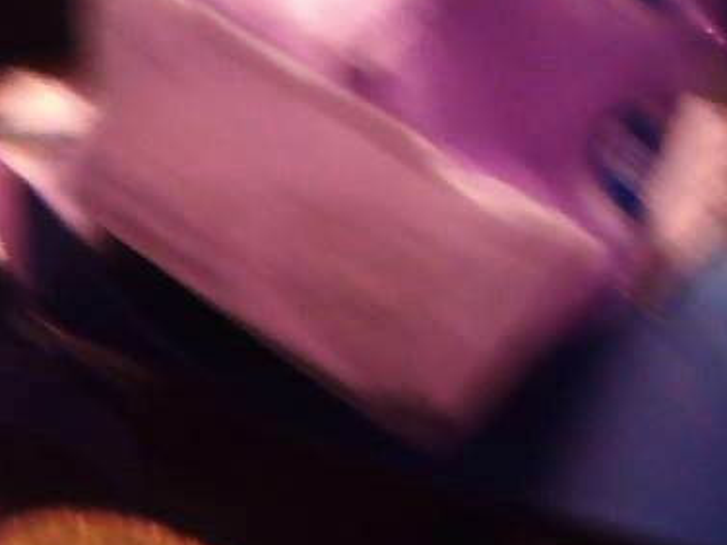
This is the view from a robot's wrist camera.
From where the picture was taken, the surface at [681, 245] is about 9.3 inches away.
From where the picture was taken, the surface at [477, 322] is about 5.8 inches away.
The 3D distance between the surface at [97, 152] and the surface at [477, 322] comes to 3.0 inches.
